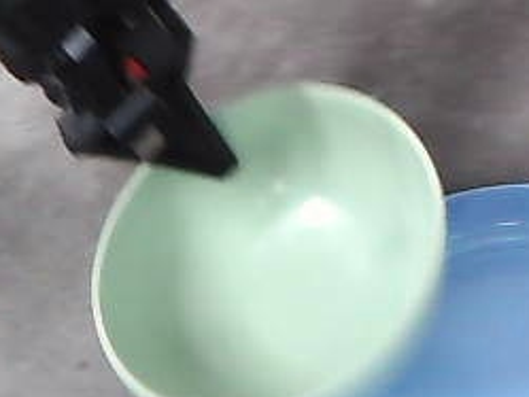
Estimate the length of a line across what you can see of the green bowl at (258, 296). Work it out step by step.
Physical size ≈ 14.1 cm
Edges: (120, 374), (425, 154)
Size in pixels = √((425 − 120)² + (374 − 154)²) = 376 px
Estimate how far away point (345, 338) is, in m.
0.377
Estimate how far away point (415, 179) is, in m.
0.356
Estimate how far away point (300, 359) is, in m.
0.380
